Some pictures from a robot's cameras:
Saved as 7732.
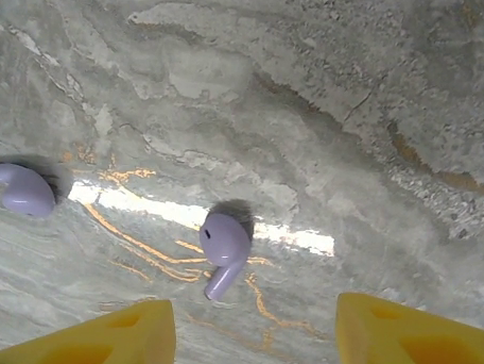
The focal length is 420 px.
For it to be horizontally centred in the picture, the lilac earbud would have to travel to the right.
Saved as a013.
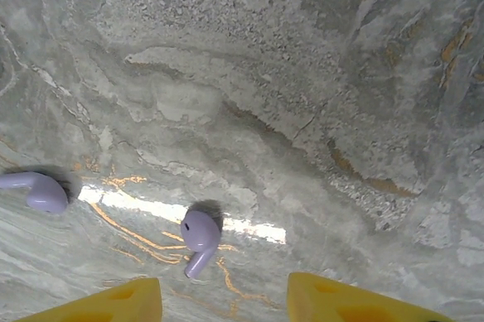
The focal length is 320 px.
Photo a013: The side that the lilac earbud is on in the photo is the left.
